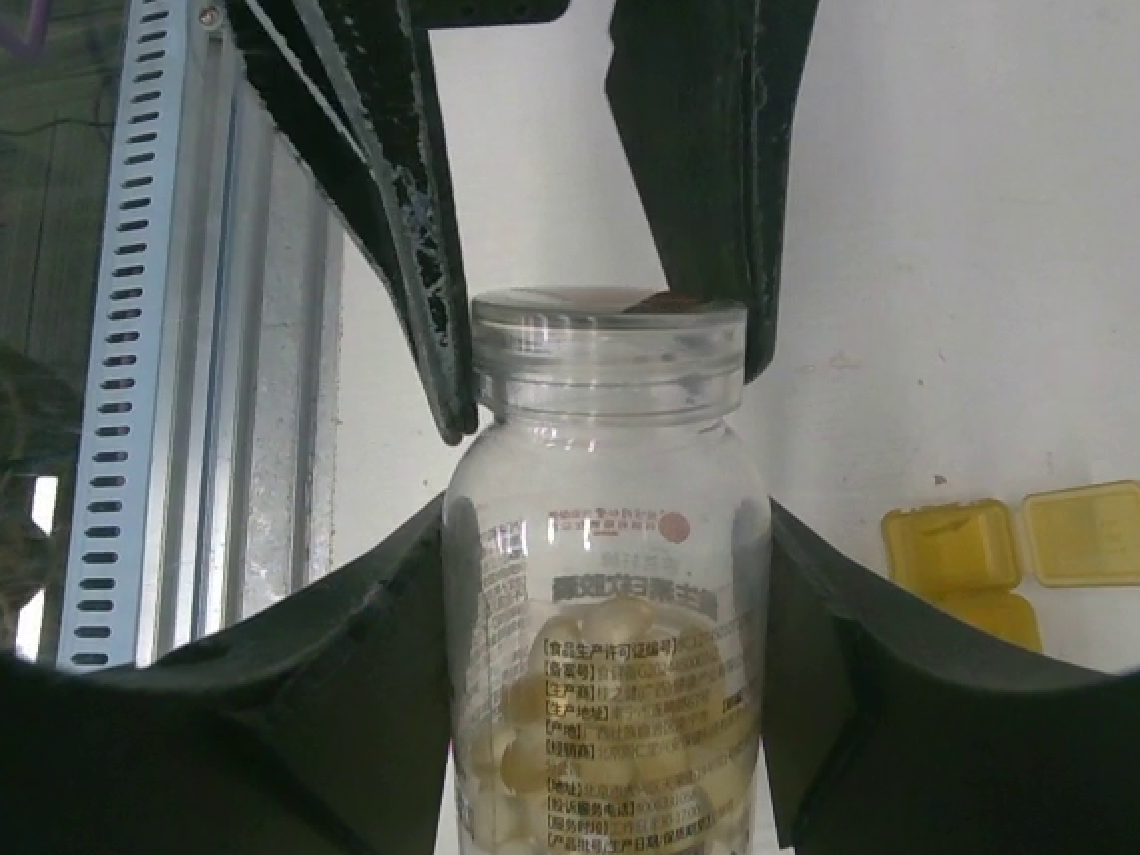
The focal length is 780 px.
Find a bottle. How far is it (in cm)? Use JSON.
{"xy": [606, 543], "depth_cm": 10.0}
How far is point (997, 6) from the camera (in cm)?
29.4
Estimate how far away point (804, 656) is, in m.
0.10
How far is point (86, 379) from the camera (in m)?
0.35
